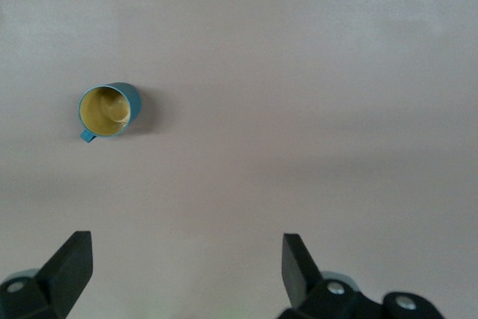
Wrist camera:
The span of the cup from edge to edge is 11 centimeters.
From the viewpoint of this photo, the cup is 59 centimeters away.
